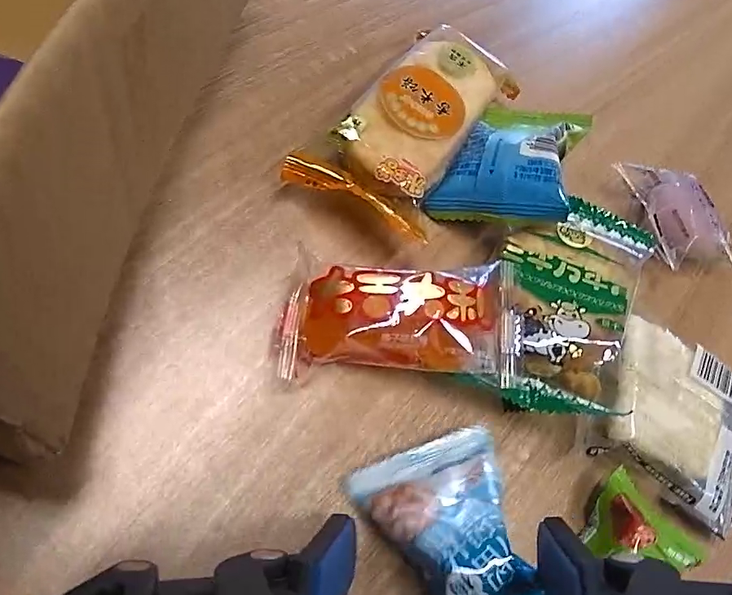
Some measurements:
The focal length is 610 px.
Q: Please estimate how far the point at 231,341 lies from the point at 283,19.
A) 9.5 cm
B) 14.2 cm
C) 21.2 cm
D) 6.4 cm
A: B) 14.2 cm
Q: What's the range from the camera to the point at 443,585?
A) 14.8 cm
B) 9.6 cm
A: A) 14.8 cm
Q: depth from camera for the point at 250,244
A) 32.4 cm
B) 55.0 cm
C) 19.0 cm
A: C) 19.0 cm
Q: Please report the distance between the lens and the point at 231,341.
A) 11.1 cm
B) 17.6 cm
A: B) 17.6 cm
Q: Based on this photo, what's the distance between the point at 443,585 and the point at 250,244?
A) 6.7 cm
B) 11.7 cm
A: B) 11.7 cm
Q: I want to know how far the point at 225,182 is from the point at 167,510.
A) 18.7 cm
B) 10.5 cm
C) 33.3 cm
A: B) 10.5 cm
